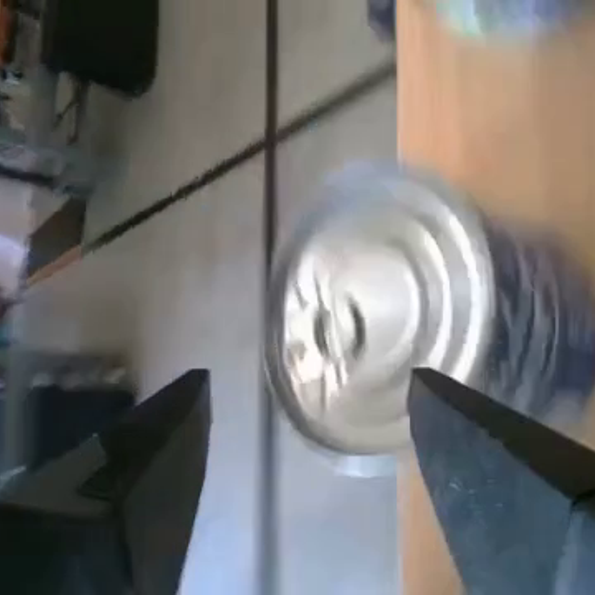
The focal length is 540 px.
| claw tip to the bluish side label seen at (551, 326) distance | 7.9 centimetres |
